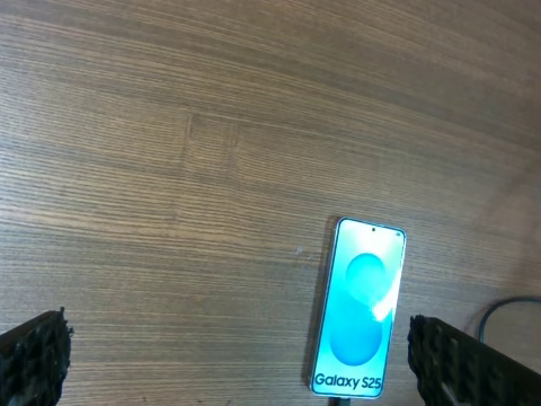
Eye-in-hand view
Query: How far forward is the phone at x=370, y=244, measured from the fingertips along where the gripper points?
(1) 194 mm
(2) 49 mm
(3) 98 mm
Result: 1
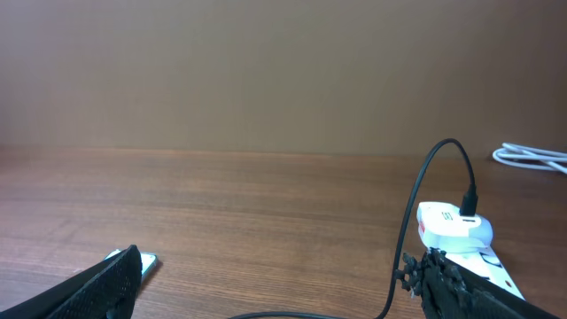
Query: How far forward is the phone at x=148, y=257, measured from the fingertips along where the gripper points?
(1) 117 mm
(2) 195 mm
Result: 2
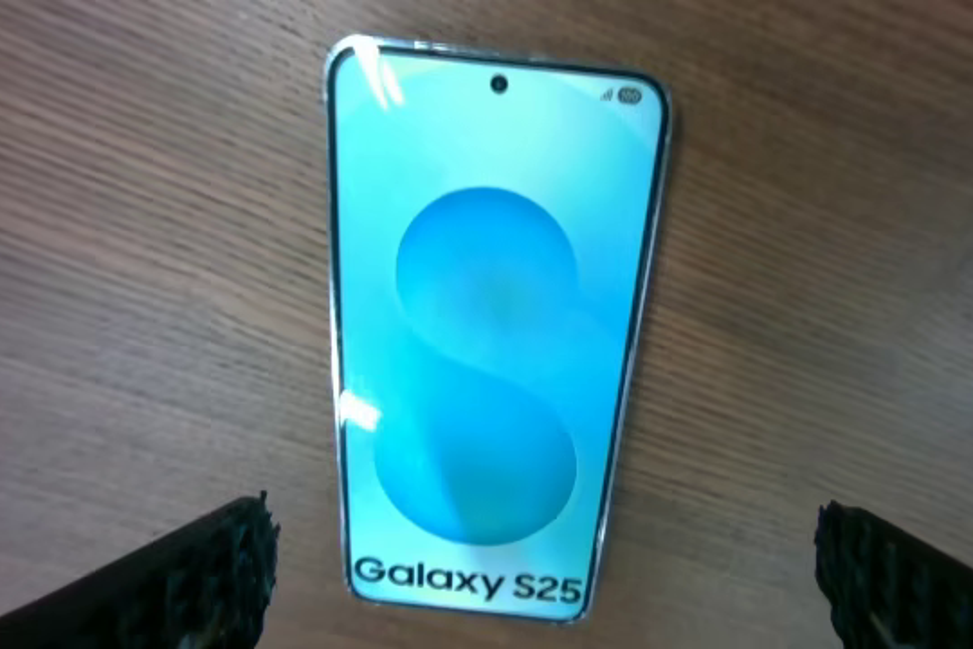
Query: How far forward is the phone at x=498, y=150, measured from the fingertips along where the gripper points?
(1) 227 mm
(2) 111 mm
(3) 468 mm
(4) 54 mm
Result: 4
